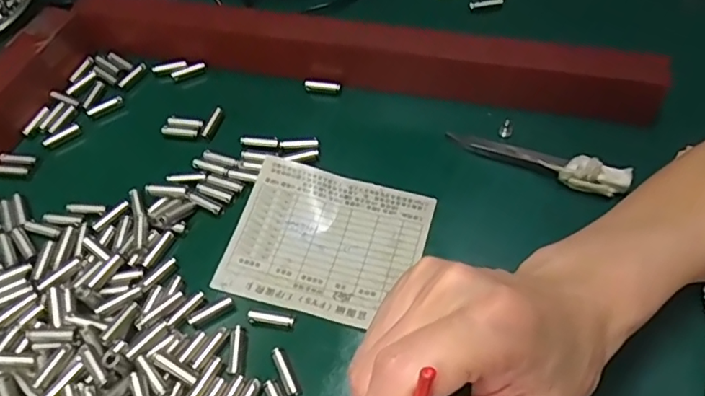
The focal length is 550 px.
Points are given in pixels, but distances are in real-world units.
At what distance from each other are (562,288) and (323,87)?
0.225m

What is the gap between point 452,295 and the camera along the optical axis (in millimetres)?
172

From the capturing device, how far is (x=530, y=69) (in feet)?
1.083

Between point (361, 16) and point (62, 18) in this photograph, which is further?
point (361, 16)

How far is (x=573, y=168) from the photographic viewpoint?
1.042 ft

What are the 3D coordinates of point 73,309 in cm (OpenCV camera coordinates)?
(-14.6, 5.8, 28.9)

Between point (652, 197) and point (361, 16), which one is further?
point (361, 16)

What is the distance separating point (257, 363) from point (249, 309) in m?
0.030

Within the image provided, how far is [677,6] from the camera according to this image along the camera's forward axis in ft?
1.501

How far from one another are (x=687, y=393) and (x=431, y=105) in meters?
0.220

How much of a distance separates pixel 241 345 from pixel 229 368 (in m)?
0.012

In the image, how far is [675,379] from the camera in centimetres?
27.2

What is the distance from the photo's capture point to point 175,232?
1.069ft

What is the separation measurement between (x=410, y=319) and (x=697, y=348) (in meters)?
0.186

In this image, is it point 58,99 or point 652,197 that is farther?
point 58,99

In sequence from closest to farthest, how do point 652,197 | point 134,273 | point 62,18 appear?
point 652,197 → point 134,273 → point 62,18

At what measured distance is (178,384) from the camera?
0.896ft

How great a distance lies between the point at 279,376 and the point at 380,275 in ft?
0.248

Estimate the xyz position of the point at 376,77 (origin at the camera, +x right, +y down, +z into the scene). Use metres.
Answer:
(0.016, -0.082, 0.379)

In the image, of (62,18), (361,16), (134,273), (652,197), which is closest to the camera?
(652,197)

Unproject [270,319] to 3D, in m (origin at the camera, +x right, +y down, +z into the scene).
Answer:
(-0.043, 0.064, 0.292)

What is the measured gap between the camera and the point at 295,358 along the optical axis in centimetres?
28.5

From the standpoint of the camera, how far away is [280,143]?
35.4 cm
